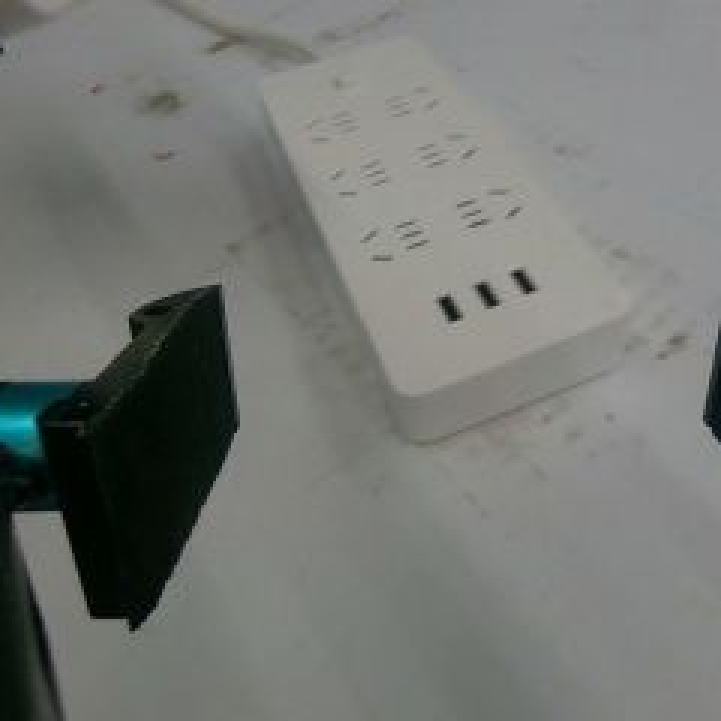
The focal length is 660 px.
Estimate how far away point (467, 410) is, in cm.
21.7
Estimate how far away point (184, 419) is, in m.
0.09
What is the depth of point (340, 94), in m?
0.31
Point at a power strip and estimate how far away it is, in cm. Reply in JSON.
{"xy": [488, 304], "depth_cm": 22.1}
